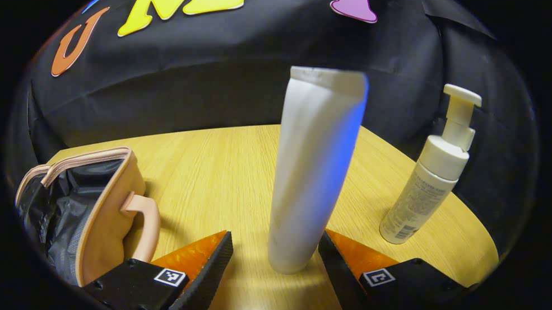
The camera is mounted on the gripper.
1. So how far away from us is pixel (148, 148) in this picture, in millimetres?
318
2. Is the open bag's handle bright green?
No, the bag's handle is a pale peachy pink.
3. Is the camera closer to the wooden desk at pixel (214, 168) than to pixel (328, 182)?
no
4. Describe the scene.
A white tube stands between the gripper's fingers on a light wooden table. An open pouch is on the left and a white pump bottle is on the right. Behind the table hangs dark fabric with colourful shapes on it.
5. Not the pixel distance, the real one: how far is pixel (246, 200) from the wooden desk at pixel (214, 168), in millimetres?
92
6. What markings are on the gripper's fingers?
They have square black-and-white markers on them.
